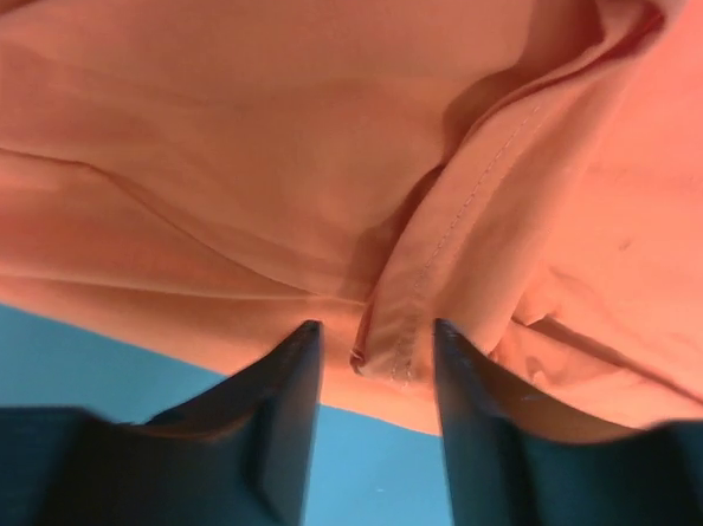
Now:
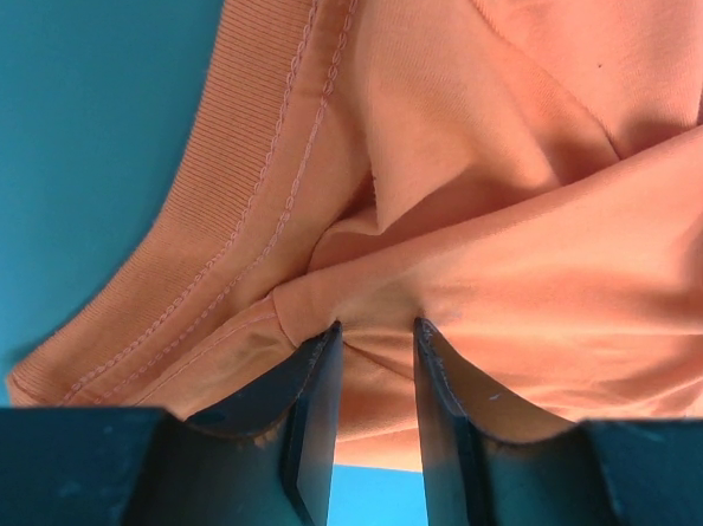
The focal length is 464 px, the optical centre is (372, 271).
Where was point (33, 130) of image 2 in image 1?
out of view
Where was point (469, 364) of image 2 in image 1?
on the gripper
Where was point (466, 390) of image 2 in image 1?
on the gripper
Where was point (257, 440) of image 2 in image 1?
on the gripper
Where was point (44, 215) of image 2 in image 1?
out of view
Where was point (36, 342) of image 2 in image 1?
out of view
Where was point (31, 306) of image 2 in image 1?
out of view
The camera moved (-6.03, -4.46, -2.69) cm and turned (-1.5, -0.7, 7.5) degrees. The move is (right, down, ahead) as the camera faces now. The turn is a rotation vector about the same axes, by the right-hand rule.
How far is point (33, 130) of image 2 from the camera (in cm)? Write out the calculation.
Same point in image 1: out of view, so can't triangulate
Depth ≈ 9.8 cm
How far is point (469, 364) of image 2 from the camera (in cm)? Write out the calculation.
Same point in image 1: it moves with the camera, so can't triangulate
Depth ≈ 10.4 cm
